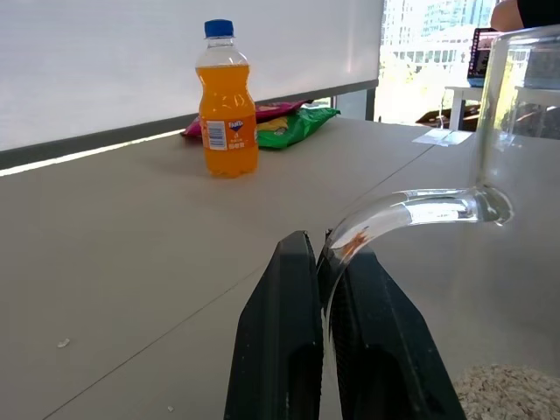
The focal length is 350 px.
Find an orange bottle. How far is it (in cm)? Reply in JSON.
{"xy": [228, 122], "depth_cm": 37.6}
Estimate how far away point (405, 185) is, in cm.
36.6
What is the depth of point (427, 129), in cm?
58.9
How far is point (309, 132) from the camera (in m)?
0.561
